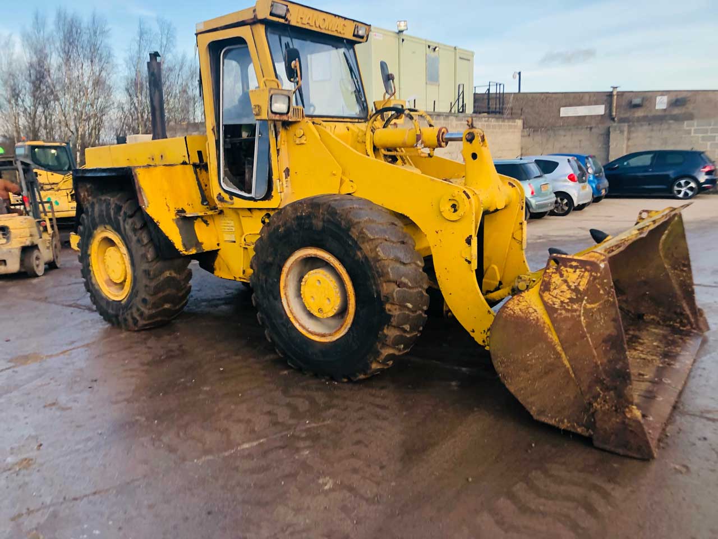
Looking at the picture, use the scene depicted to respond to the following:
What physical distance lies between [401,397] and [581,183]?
40.6 ft

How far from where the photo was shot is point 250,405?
3.90 meters

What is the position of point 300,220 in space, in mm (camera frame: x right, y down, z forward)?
(-411, -345, 3963)

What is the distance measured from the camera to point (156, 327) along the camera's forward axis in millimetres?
5672

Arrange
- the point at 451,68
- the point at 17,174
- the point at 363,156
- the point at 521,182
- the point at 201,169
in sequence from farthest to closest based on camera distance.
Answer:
the point at 451,68
the point at 521,182
the point at 17,174
the point at 201,169
the point at 363,156

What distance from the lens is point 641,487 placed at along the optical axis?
9.27ft

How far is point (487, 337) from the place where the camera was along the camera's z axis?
144 inches

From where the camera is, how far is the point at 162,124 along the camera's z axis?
7.29 m

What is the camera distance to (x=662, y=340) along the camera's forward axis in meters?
4.37

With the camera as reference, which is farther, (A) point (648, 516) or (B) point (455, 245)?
(B) point (455, 245)

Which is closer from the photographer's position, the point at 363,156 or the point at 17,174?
the point at 363,156

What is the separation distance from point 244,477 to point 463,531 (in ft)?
3.92

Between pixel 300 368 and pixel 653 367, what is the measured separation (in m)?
2.48

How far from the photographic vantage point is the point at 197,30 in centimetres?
481

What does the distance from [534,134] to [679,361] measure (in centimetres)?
2253

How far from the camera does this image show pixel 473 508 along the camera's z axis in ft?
8.91

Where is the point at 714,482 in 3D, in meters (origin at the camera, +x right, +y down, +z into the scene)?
(1.81, 1.08, 2.87)

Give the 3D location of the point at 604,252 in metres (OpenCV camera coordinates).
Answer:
(1.53, -0.10, 3.51)

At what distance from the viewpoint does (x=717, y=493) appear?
109 inches

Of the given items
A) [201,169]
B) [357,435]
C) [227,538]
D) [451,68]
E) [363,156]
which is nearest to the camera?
[227,538]

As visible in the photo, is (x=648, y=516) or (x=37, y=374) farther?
(x=37, y=374)

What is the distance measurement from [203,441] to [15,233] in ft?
21.1

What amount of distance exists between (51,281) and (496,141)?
17.6m
